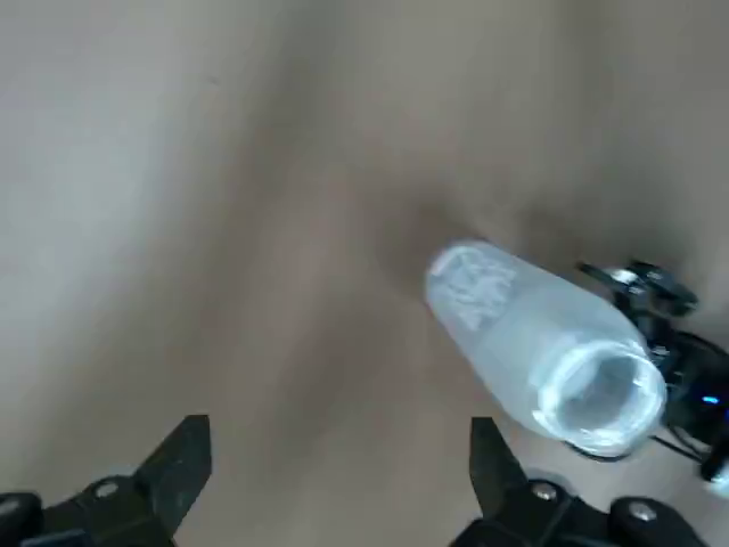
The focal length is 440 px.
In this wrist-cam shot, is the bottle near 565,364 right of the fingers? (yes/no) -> yes
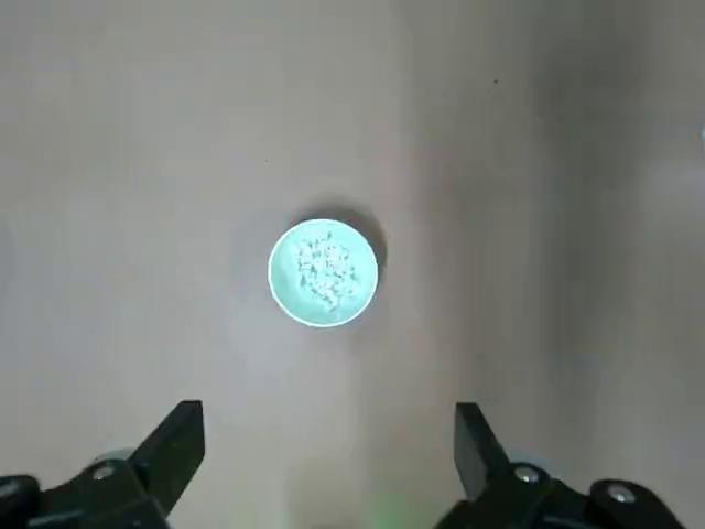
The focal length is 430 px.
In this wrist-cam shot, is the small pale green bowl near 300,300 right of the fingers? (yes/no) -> no
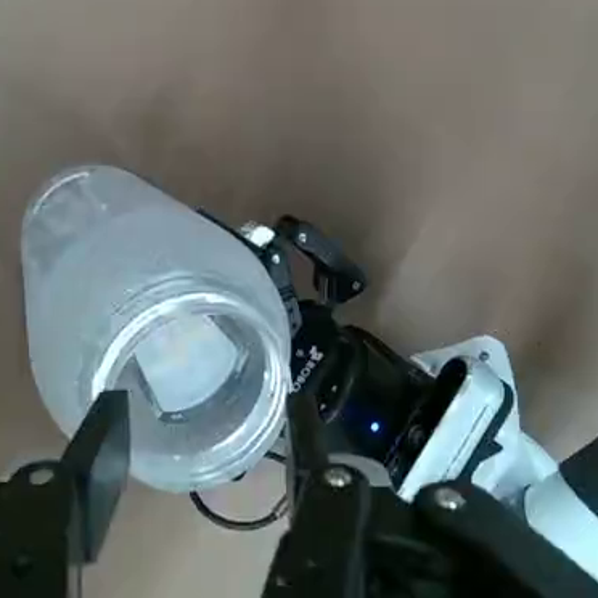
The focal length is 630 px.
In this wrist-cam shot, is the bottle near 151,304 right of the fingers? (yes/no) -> no
